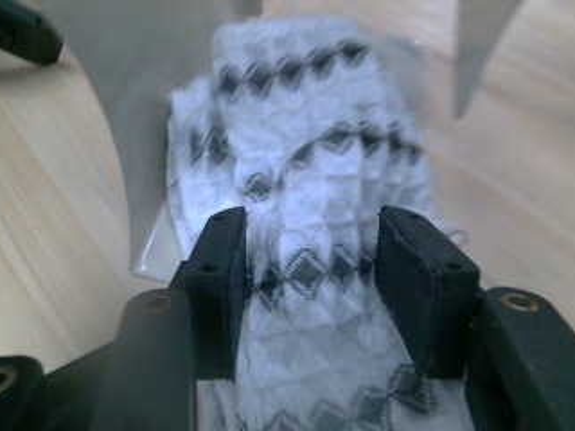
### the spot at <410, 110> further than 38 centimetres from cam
no

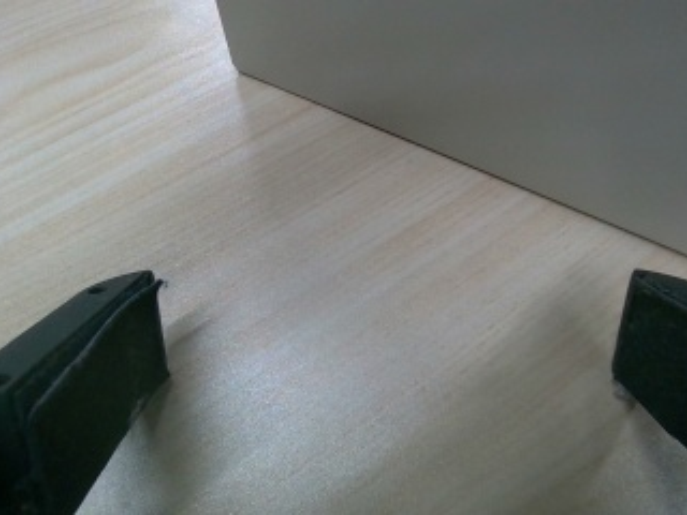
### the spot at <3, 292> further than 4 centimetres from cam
yes

